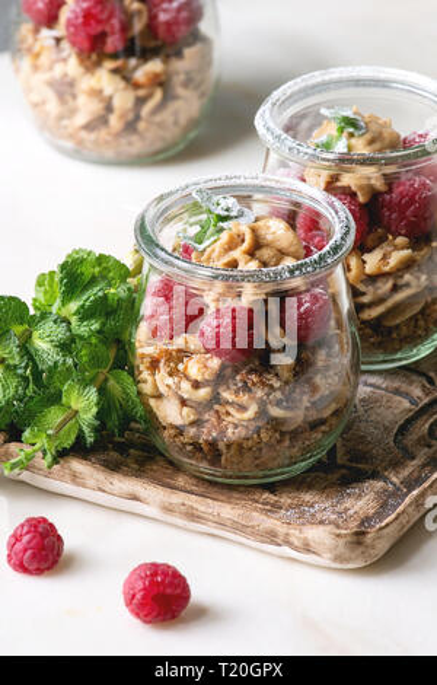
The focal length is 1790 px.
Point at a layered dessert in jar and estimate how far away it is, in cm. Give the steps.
Pixel: (243, 330)
Edges: (232, 178), (258, 481)
Size in the image = sqrt((258 - 232)**2 + (481 - 178)**2) = 304 px
Actual size ~ 9.4 cm
Distance from the camera = focal length * actual size / size in the image = 1790 * 9.4 / 304 = 55.3 cm
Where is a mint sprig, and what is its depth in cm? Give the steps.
Pixel: (214, 219)
Edges: (185, 242), (236, 200)
Size in the image = sqrt((236 - 185)**2 + (242 - 200)**2) = 66 px
Actual size ~ 2.1 cm
Distance from the camera = focal length * actual size / size in the image = 1790 * 2.1 / 66 = 57.0 cm
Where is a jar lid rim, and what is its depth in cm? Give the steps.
Pixel: (246, 185)
Edges: (136, 232), (354, 226)
Size in the image = sqrt((354 - 136)**2 + (232 - 226)**2) = 218 px
Actual size ~ 6.8 cm
Distance from the camera = focal length * actual size / size in the image = 1790 * 6.8 / 218 = 55.8 cm
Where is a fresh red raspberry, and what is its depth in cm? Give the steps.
Pixel: (156, 592)
Edges: (123, 590), (190, 595)
Size in the image = sqrt((190 - 123)**2 + (595 - 590)**2) = 67 px
Actual size ~ 2.0 cm
Distance from the camera = focal length * actual size / size in the image = 1790 * 2.0 / 67 = 53.4 cm
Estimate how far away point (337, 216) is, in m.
0.563
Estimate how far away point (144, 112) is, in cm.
78.4
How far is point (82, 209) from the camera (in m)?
0.789
